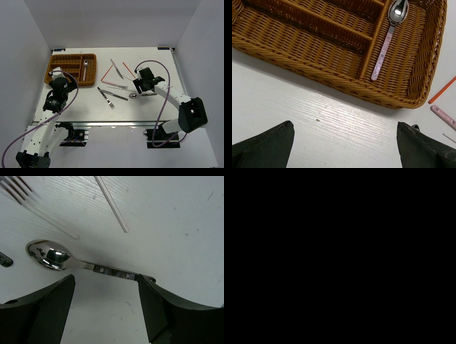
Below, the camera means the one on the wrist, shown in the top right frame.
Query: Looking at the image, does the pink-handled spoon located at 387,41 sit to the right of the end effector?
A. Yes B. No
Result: A
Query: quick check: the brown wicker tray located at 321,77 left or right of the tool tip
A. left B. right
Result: A
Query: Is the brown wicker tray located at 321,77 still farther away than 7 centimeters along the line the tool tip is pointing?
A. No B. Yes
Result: B
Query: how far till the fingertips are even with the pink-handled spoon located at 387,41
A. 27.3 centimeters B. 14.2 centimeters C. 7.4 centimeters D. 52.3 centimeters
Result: A
